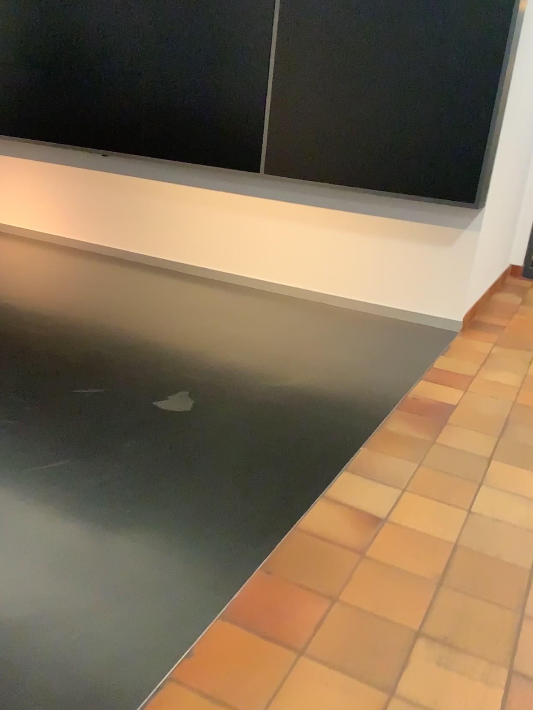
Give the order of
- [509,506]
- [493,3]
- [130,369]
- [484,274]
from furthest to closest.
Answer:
[484,274] > [493,3] > [130,369] > [509,506]

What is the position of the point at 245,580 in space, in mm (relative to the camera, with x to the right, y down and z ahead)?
(-64, 677, 2035)

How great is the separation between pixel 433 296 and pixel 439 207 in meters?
0.66

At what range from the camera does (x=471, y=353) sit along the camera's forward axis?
4.23 m

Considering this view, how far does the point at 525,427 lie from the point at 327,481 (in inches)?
47.7

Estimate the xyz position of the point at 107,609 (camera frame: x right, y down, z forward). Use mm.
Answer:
(-434, 696, 1856)

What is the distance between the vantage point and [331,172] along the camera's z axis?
4.59 metres

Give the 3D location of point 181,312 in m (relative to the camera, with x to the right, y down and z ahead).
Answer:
(-0.57, -0.29, 4.55)

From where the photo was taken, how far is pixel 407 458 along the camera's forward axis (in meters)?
2.87

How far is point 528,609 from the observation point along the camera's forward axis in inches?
79.8

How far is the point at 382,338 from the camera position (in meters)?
4.41

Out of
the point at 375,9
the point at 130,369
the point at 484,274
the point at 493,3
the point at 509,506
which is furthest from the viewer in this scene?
the point at 484,274

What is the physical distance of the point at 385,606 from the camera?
198 centimetres

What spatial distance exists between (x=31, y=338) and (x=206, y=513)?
197 centimetres

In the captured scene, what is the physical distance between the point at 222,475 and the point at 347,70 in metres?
2.97

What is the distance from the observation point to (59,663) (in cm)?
167

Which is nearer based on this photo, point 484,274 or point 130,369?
point 130,369

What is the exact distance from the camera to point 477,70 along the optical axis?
4.01 m

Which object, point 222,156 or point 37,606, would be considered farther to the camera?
point 222,156

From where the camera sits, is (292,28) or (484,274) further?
(484,274)

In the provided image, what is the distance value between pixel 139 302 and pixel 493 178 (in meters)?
2.45

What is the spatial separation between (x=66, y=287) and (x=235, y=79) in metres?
1.89

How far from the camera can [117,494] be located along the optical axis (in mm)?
2397
